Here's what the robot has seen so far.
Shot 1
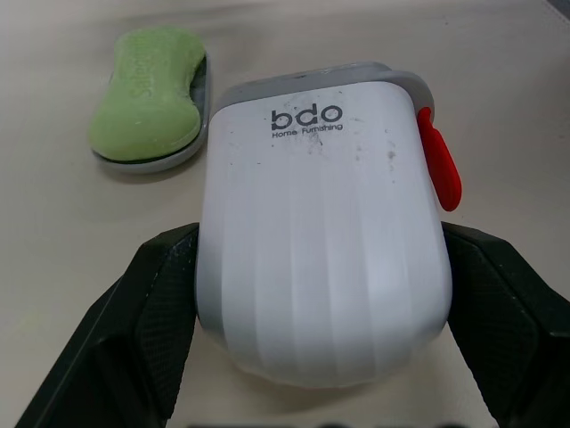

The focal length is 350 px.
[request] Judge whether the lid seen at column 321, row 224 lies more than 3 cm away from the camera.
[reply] yes
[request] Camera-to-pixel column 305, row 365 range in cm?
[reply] Around 7.0 cm.
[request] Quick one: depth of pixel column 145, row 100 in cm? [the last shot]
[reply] I'd say 15.5 cm.
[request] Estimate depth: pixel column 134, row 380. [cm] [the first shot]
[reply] Somewhere near 6.1 cm.
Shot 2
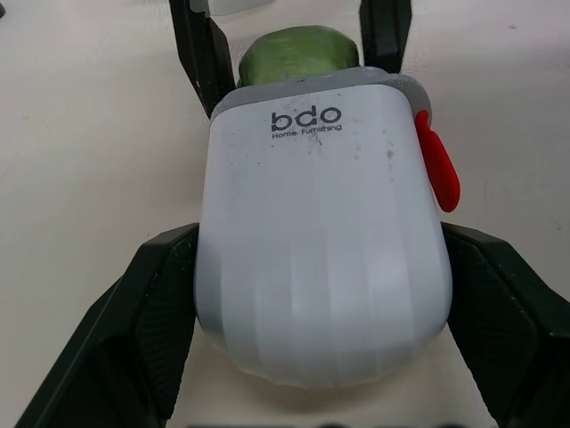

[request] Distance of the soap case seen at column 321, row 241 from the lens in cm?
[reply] Looks like 7.5 cm.
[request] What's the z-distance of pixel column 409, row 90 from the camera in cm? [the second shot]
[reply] I'd say 10.2 cm.
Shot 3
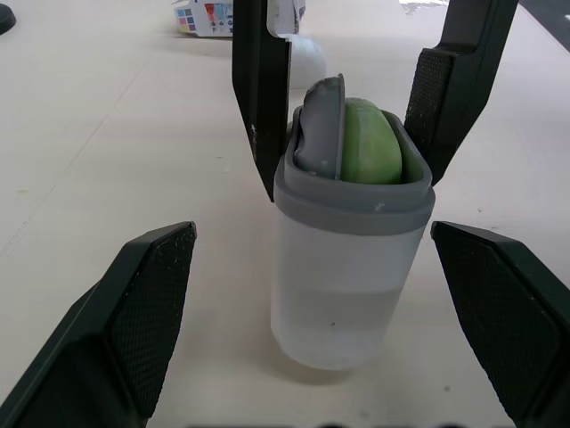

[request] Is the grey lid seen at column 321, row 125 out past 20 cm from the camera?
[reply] no
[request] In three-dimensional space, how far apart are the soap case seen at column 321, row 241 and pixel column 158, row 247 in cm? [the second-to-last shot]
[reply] Estimated: 3.6 cm.
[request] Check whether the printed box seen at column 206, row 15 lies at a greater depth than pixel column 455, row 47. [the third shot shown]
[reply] yes
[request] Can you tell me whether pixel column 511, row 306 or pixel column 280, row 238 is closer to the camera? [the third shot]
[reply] Pixel column 511, row 306 is nearer.
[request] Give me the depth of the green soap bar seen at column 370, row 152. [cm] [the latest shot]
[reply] Estimated at 8.3 cm.
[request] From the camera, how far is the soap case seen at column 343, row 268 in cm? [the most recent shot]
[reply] Close to 8.7 cm.
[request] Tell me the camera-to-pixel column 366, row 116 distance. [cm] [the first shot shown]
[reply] Estimated at 8.9 cm.
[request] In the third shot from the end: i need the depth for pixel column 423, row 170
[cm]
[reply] It's 8.7 cm away.
